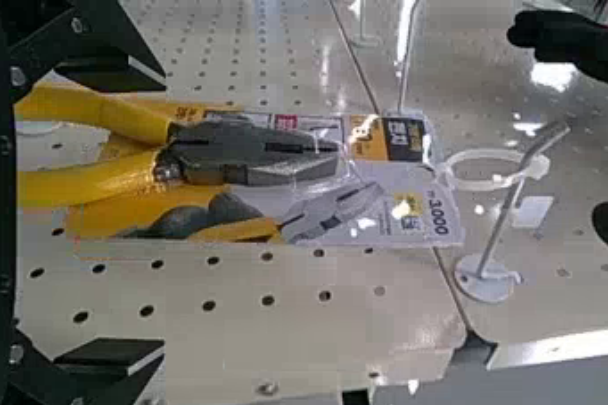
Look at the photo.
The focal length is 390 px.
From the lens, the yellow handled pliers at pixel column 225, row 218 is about 5.0 in away.
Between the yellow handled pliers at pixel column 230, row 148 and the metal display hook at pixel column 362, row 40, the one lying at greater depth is the metal display hook.
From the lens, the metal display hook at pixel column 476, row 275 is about 8.4 in away.
